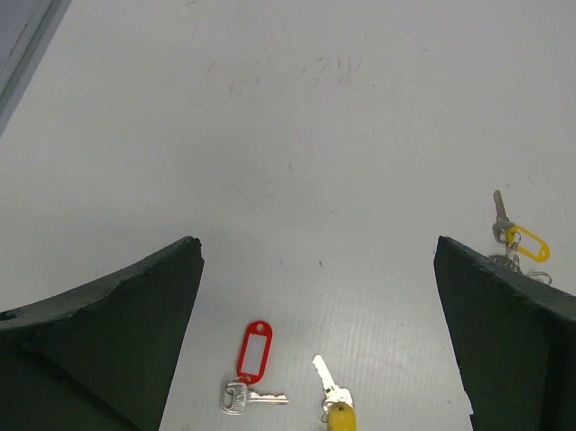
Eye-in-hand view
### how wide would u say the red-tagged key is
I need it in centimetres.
2.3cm

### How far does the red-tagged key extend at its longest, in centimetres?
4.9cm

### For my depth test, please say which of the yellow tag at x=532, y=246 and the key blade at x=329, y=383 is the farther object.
the yellow tag

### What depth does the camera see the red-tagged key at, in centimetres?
31.9cm

